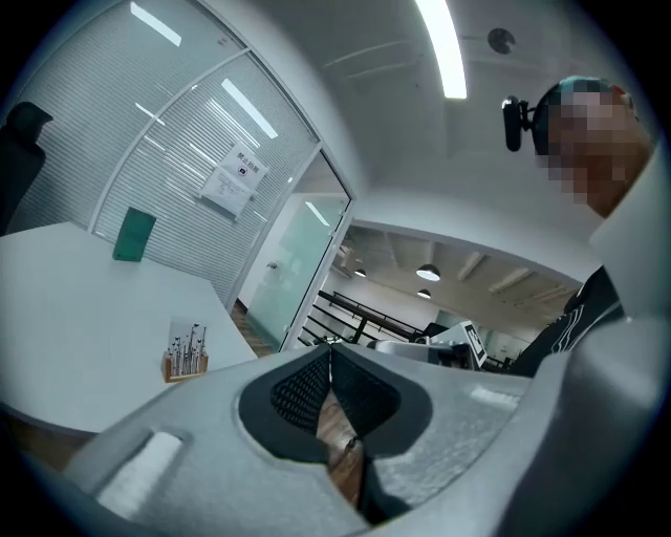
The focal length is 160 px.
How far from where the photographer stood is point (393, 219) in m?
1.989

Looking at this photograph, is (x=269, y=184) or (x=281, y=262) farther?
(x=281, y=262)

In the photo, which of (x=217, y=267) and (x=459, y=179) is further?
(x=459, y=179)

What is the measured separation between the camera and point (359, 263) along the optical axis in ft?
22.422

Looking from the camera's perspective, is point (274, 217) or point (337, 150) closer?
point (274, 217)

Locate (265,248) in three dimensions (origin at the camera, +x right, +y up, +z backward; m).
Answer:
(-1.159, 0.337, -2.654)

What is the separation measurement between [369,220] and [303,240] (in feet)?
3.297

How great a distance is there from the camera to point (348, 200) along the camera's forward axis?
7.237 ft

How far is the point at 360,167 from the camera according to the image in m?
2.037

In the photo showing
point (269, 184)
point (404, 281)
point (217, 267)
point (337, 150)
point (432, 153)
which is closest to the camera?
point (217, 267)

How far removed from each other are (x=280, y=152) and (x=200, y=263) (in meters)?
1.087

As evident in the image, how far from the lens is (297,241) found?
2.372 m

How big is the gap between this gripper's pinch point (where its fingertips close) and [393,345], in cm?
7.8

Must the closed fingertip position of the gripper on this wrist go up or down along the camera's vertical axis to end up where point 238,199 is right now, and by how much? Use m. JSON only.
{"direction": "up", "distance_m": 0.545}

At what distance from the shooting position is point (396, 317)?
5940 mm

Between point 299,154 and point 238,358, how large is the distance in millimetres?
1592

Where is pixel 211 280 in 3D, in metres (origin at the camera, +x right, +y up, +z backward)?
(-0.910, -0.101, -1.028)

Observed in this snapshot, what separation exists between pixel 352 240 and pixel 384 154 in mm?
3649

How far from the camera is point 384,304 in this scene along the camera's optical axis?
6.282m

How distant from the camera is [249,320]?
2.357 m

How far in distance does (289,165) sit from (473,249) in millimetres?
2227

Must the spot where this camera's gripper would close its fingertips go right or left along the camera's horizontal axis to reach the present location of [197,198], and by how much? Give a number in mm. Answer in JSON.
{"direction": "left", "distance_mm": 875}

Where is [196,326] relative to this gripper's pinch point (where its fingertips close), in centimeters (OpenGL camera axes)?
(-30.9, -8.0, -16.8)

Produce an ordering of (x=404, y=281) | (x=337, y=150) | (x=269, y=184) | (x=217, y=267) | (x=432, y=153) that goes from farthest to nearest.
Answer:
(x=404, y=281) → (x=432, y=153) → (x=337, y=150) → (x=269, y=184) → (x=217, y=267)

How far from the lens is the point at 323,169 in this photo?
1759mm

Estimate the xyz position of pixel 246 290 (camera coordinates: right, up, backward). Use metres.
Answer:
(-1.514, -0.409, -2.619)

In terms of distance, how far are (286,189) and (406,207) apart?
1.576m
